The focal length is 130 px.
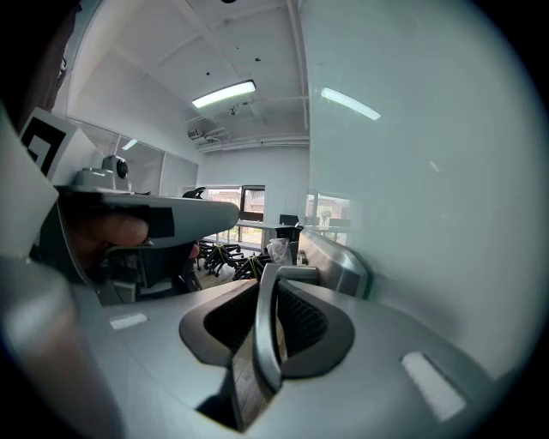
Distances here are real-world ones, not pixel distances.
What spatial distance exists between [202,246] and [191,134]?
328.1 centimetres

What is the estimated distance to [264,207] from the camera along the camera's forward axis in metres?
3.46

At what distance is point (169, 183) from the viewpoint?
285.7 cm

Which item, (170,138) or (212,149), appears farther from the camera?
(212,149)

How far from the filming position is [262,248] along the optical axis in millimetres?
3463

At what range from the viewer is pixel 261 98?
2.32 m

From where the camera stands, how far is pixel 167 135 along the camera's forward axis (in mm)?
2470

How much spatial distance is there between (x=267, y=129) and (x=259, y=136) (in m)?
0.44

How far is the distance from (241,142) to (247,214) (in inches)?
79.27

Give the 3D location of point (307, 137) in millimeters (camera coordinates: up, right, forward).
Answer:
(1891, 835, 2753)

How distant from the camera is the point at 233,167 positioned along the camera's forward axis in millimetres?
3687

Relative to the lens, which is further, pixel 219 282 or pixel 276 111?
pixel 276 111

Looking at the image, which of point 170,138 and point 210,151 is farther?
point 210,151

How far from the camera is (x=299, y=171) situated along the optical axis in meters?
3.17

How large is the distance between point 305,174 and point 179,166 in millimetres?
3484

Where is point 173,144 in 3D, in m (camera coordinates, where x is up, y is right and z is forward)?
(1.954, -2.653, 2.724)

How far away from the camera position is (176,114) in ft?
8.06

